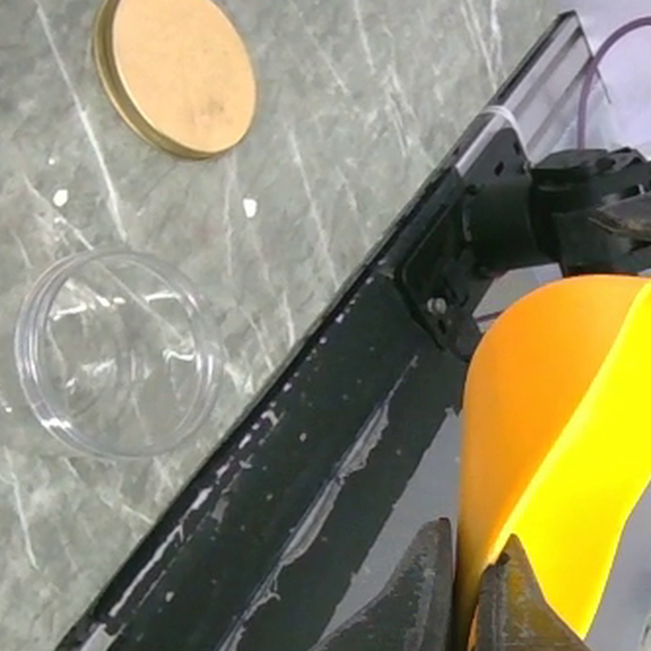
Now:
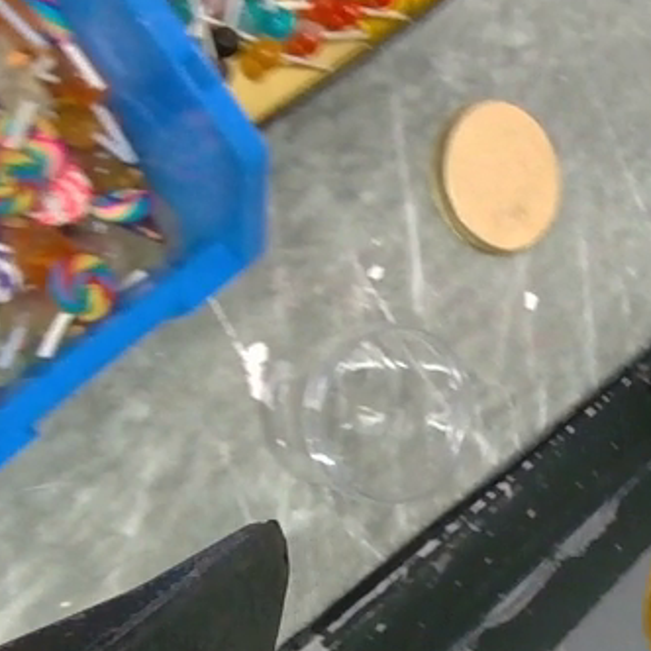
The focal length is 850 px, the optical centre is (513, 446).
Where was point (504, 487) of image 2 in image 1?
[269, 415]
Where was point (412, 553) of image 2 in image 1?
[185, 509]
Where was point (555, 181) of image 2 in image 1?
[247, 68]
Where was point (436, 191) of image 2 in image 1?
[110, 91]
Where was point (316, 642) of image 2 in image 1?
[99, 631]
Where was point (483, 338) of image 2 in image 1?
[206, 256]
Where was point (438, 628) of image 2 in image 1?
[232, 580]
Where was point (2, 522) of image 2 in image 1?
out of view
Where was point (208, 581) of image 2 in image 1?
on the gripper
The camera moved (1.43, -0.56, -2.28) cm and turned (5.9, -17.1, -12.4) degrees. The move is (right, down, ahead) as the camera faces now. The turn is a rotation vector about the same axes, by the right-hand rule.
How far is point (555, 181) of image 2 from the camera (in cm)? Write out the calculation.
Same point in image 1: (247, 68)
Lens distortion: small
Without the rotation = (247, 68) rotated by (-5.9, 17.1, 12.4) degrees = (583, 161)
Shift in x = 583 - 555 = 28 px
Pixels from centre = 583 - 513 = 70 px
Depth = (focal length * move right - pixels from centre * move ahead) / shift = (850 * 1.43 - 70 * (-2.28)) / 28 = (1215.5 - (-159.6)) / 28 = 1375.1 / 28 = 49.1 cm
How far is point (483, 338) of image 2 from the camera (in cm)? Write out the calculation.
Same point in image 1: (206, 256)
Lens distortion: small
Without the rotation = (206, 256) rotated by (-5.9, 17.1, 12.4) degrees = (508, 323)
Shift in x = 508 - 483 = 25 px
Pixels from centre = 508 - 513 = -5 px
Depth = (focal length * move right - pixels from centre * move ahead) / shift = (850 * 1.43 - (-5) * (-2.28)) / 25 = (1215.5 - 11.4) / 25 = 1204.1 / 25 = 48.2 cm
